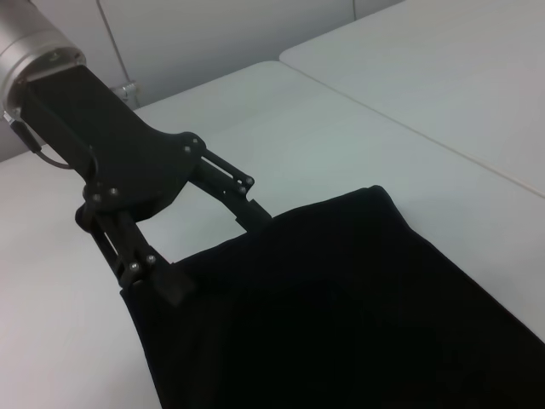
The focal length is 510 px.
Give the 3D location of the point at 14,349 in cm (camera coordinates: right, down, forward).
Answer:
(-20.7, 11.3, 41.0)

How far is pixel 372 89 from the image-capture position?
64.1cm

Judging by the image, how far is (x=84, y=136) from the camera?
29.5 cm

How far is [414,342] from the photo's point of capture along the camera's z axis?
0.340 meters

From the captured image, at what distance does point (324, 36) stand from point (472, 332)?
0.598 metres

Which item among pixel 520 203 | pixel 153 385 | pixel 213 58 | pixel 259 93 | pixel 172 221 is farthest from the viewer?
pixel 213 58

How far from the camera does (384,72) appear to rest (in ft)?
2.211

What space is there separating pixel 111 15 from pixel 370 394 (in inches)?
26.07

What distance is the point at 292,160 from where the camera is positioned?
550 mm

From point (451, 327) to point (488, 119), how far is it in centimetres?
27.4

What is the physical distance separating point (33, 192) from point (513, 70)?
22.77 inches

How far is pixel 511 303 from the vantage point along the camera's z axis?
1.154 ft

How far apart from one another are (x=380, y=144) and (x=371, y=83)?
0.146 m

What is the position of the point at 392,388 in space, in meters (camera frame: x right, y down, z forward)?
(0.070, 0.111, 0.317)

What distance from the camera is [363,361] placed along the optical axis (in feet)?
1.099

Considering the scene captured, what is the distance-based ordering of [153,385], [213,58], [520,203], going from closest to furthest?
1. [153,385]
2. [520,203]
3. [213,58]

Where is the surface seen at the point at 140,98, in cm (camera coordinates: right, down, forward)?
(-22.1, -17.4, 83.8)

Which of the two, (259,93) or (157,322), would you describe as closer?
(157,322)

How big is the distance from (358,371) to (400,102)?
0.364 meters

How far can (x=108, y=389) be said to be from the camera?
36.1cm

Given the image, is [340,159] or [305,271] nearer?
[305,271]

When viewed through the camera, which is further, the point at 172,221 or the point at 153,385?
the point at 172,221

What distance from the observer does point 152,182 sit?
0.294 m
